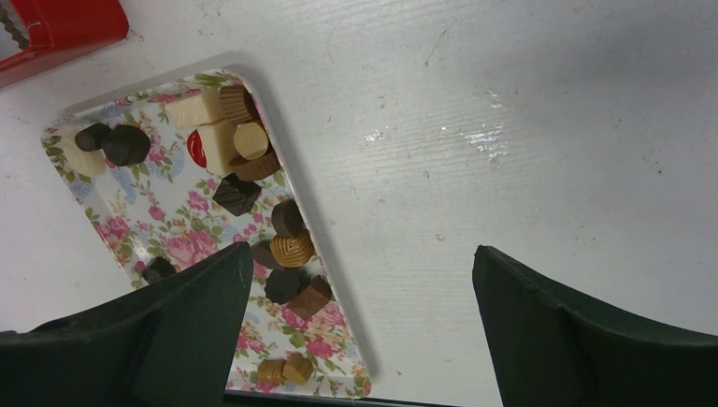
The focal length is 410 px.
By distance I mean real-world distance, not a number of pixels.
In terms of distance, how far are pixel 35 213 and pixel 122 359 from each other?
44.3 centimetres

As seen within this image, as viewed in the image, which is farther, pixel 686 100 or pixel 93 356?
pixel 686 100

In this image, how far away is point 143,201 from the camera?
34.7 centimetres

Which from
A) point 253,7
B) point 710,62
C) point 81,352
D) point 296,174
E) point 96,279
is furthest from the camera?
point 96,279

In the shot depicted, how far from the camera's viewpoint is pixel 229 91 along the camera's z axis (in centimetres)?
25.3

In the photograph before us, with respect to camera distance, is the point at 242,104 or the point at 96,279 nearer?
the point at 242,104

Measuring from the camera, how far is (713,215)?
213 millimetres

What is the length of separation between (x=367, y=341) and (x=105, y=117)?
275mm

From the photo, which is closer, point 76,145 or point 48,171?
point 76,145

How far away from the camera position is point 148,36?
0.891 ft

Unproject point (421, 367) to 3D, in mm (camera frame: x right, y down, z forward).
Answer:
(53, 139, 343)

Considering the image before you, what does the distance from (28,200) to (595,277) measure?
50.2cm

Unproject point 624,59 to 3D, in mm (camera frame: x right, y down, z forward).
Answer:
(130, -70, 192)

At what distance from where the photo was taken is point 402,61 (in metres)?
0.23

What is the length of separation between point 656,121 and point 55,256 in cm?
54.3

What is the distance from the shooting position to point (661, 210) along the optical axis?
22.0cm

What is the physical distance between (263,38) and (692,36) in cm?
22.3

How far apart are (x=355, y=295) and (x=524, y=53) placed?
21.2 cm

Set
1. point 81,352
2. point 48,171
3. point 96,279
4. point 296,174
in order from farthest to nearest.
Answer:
point 96,279 → point 48,171 → point 296,174 → point 81,352

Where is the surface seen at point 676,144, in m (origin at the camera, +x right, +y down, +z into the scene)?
(0.164, -0.030, 0.203)

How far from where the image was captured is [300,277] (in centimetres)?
32.6

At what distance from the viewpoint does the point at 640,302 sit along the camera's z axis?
0.824 feet

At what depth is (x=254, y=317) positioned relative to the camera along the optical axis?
37.5 centimetres
